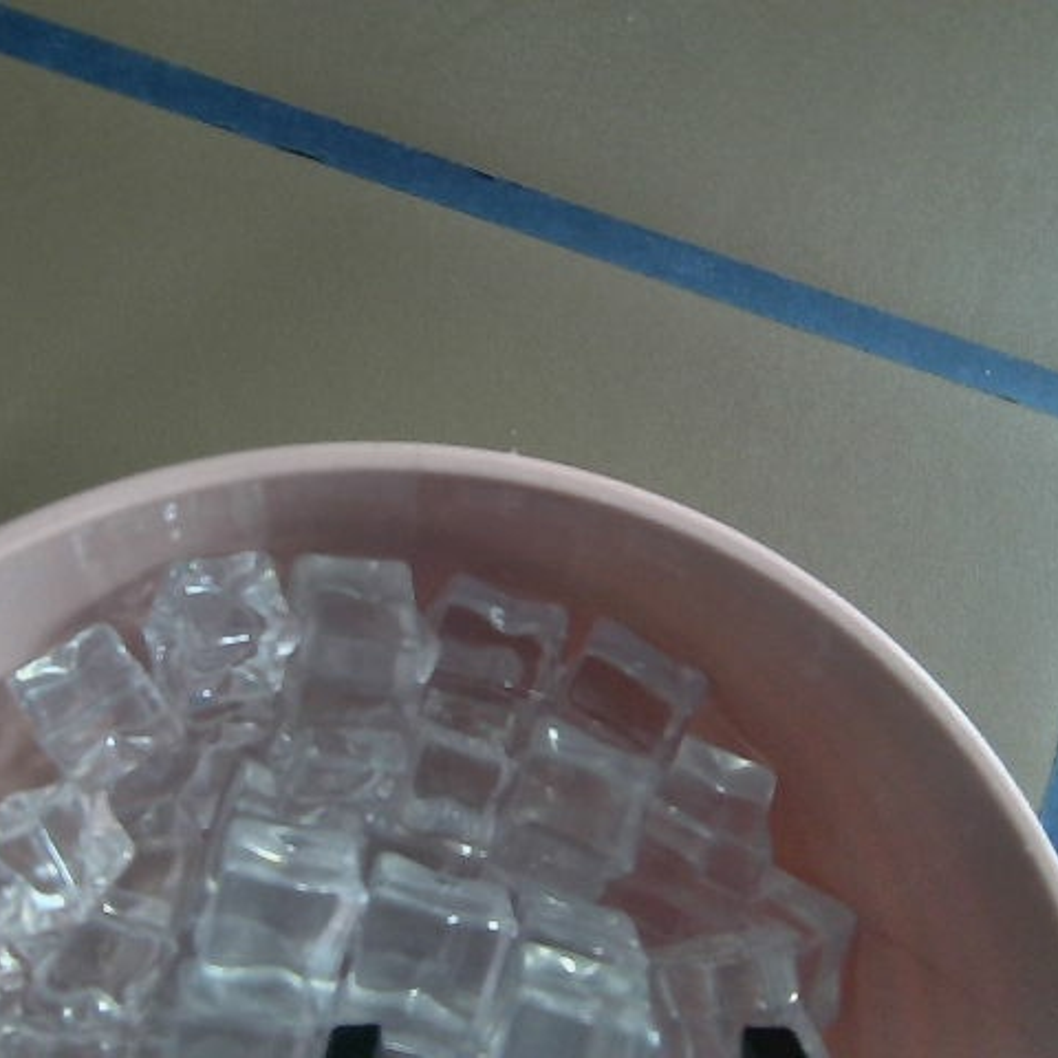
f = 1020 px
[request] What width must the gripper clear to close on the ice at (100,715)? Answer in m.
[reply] Just about 0.021 m.
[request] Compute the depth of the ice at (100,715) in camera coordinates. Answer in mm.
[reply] Roughly 168 mm from the viewpoint.
